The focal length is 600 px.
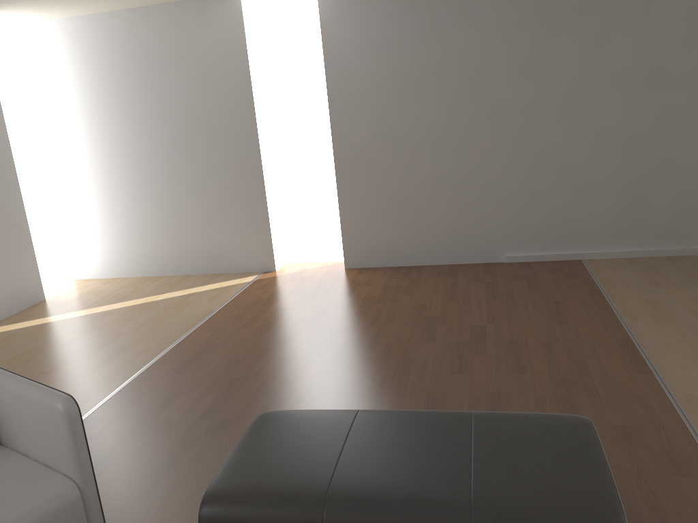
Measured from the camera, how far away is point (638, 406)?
2836 millimetres

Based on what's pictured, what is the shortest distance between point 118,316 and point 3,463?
2.98 metres

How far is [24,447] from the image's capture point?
2.20 m

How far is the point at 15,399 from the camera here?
214 cm

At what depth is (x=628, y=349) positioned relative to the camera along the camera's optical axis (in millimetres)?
3449

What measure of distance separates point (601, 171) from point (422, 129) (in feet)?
5.15

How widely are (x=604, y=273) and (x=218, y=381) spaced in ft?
10.5

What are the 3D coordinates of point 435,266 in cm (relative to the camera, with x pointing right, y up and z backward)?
(80, -5, -560)

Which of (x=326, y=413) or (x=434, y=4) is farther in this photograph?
(x=434, y=4)

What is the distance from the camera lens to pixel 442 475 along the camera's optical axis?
1.87 meters

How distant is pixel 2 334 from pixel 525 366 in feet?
13.3

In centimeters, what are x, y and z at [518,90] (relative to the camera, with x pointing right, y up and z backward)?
(144, 145, -513)

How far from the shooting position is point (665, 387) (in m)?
2.98

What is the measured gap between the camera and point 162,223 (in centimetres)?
612

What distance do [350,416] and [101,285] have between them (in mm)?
4584

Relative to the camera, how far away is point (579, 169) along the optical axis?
5186mm

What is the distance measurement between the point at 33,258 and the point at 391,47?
382 cm

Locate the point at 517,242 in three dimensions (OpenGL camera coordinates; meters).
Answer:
(1.52, 0.17, -5.45)

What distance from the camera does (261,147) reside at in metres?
5.75

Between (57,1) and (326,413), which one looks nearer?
(326,413)

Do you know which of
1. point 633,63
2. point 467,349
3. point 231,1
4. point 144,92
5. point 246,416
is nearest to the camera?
point 246,416

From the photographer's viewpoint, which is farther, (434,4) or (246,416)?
(434,4)

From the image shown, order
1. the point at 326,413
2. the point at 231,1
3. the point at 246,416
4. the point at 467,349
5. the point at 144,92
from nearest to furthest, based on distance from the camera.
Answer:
the point at 326,413
the point at 246,416
the point at 467,349
the point at 231,1
the point at 144,92
